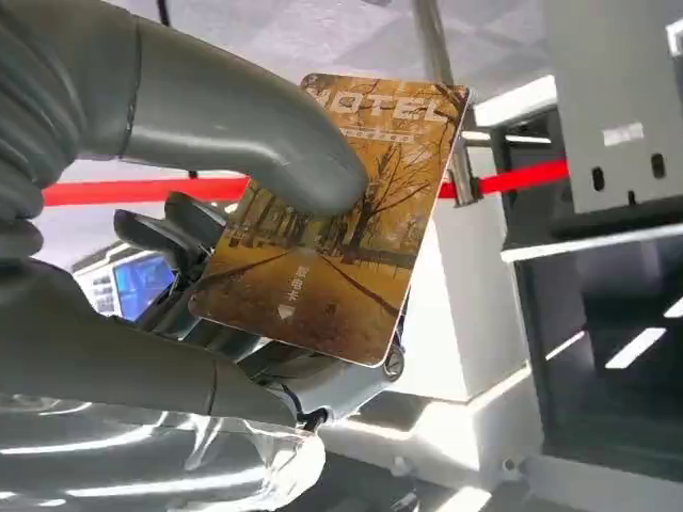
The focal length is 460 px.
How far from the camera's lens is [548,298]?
3858 millimetres

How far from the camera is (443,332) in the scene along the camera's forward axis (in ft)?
10.44

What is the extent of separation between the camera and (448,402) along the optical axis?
10.515 feet

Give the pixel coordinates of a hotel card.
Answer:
(332,288)

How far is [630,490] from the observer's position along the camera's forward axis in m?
2.79

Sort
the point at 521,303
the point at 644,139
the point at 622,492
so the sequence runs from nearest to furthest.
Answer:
the point at 644,139, the point at 622,492, the point at 521,303

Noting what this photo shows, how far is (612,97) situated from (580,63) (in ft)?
0.32

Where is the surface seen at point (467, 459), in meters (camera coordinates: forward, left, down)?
(3.121, -0.870, 1.399)

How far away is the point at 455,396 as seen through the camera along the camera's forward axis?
3181mm

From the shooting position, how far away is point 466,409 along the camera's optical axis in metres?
3.10

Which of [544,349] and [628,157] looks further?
[544,349]

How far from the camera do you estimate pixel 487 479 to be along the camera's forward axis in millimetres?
3122

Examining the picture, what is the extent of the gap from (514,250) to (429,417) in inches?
104.66

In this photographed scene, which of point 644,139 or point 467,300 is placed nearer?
point 644,139

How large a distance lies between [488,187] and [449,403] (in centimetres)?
228.5

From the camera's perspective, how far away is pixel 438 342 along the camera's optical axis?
321.6cm

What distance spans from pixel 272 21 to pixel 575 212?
58.24 inches

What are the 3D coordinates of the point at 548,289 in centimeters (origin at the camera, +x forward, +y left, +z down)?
(385.2, -175.6, 28.6)
